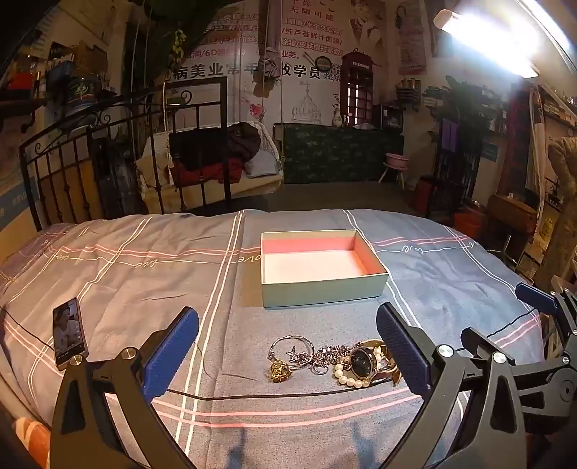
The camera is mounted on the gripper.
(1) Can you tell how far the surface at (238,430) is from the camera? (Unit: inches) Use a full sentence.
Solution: Relative to the camera, the surface at (238,430) sits at a depth of 6.4 in.
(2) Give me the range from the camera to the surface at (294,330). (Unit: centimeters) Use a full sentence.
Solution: The distance between the lens and the surface at (294,330) is 29.3 cm.
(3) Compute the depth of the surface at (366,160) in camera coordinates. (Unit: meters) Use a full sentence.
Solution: From the viewpoint of this photo, the surface at (366,160) is 2.813 m away.
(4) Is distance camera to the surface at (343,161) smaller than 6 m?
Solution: yes
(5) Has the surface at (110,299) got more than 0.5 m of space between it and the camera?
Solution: no
